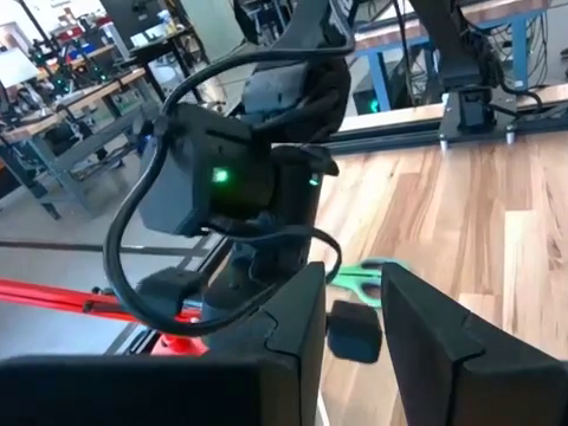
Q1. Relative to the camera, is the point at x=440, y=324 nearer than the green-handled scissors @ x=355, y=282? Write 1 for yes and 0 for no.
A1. 1

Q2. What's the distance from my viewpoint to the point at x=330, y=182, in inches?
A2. 28.4 in

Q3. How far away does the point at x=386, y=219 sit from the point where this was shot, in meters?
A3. 0.569 m

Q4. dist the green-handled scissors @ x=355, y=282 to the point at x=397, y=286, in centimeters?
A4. 39.5 cm

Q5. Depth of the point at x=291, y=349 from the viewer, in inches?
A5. 2.4 in

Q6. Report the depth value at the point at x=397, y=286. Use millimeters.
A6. 87 mm

